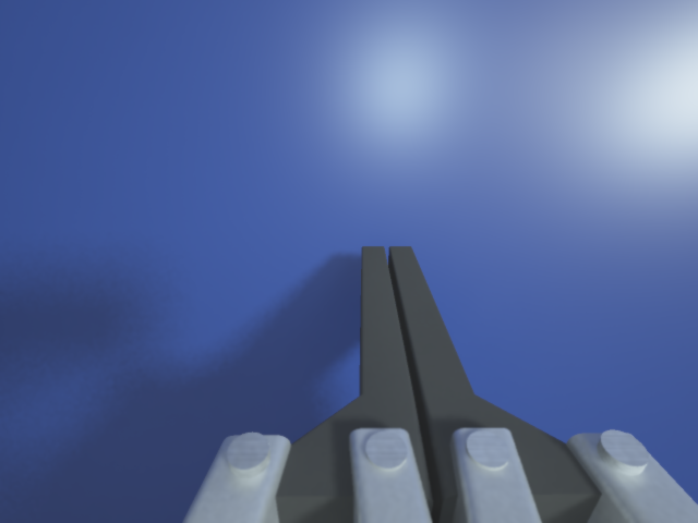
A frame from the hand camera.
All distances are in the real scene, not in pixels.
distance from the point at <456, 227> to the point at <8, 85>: 5 inches
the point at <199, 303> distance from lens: 4 inches
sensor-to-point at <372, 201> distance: 4 inches
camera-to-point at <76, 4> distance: 4 inches
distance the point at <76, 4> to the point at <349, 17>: 3 inches
